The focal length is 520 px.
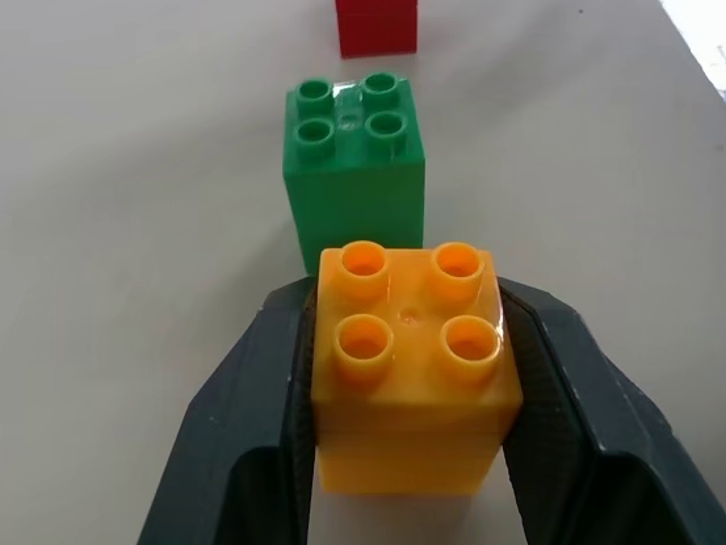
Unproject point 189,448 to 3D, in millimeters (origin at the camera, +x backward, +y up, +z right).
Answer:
(-61, -21, -20)

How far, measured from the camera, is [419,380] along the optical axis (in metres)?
0.08

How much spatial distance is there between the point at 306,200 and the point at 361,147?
0.02 m

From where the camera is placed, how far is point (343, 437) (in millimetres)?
82

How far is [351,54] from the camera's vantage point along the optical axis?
21.5 centimetres

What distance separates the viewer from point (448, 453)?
0.09 meters

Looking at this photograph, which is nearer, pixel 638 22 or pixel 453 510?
pixel 453 510

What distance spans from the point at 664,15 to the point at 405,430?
232 mm

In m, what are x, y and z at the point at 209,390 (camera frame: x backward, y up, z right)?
(-0.066, -0.015, -0.019)

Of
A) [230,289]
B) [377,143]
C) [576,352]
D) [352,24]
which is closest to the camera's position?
[576,352]

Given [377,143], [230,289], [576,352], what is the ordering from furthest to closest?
[230,289], [377,143], [576,352]

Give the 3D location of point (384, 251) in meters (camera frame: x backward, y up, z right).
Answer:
(-0.091, 0.004, 0.004)

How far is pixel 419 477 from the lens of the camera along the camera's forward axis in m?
0.09

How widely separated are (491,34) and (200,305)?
6.74 inches

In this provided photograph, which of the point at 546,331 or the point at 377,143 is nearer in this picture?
the point at 546,331

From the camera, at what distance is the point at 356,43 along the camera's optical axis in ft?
0.69

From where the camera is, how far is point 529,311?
81 millimetres

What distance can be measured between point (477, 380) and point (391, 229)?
5.3 cm

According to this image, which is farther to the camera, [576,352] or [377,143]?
[377,143]

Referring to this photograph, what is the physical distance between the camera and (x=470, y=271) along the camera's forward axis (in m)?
0.09

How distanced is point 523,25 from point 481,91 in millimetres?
53

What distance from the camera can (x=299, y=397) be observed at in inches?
2.67

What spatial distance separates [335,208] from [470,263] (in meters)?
0.04
